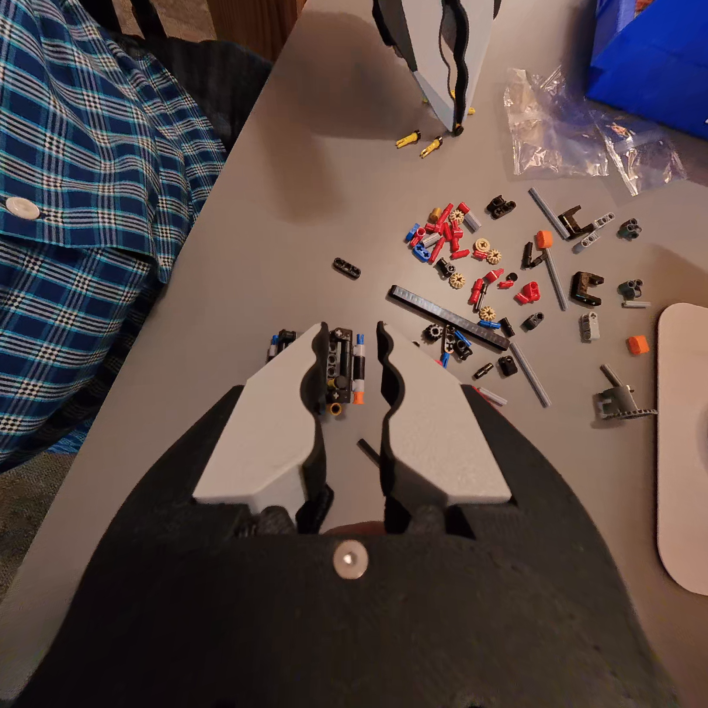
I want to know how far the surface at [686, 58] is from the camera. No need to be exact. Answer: Approx. 25 centimeters
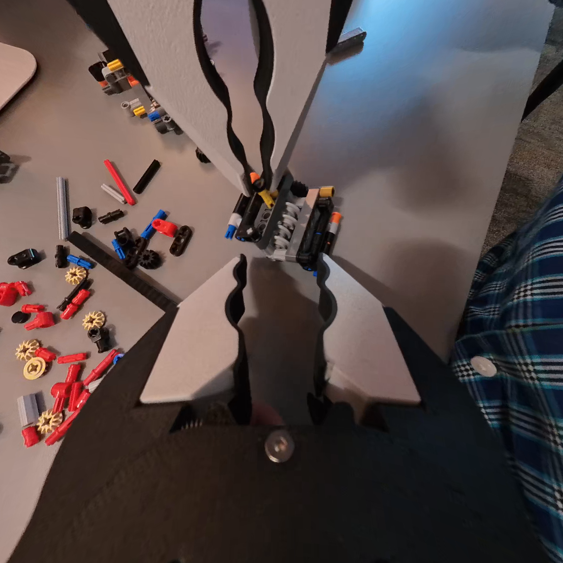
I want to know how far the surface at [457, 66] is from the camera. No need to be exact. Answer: Approx. 22 centimeters
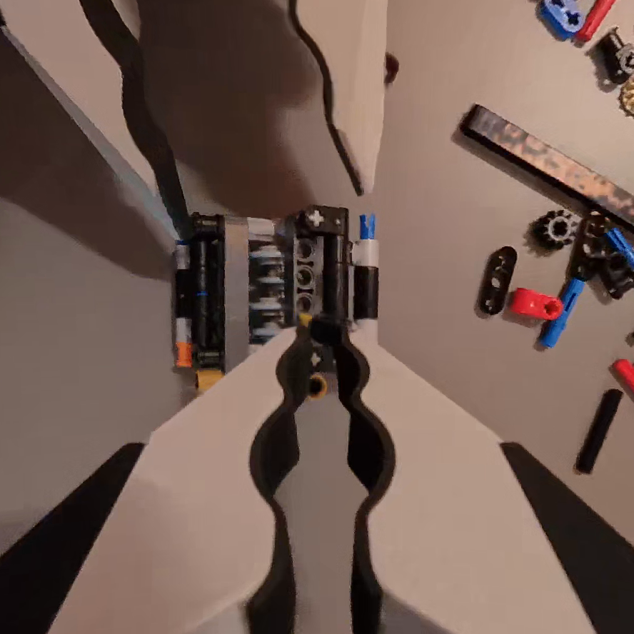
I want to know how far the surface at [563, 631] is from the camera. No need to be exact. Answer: Approx. 6 centimeters
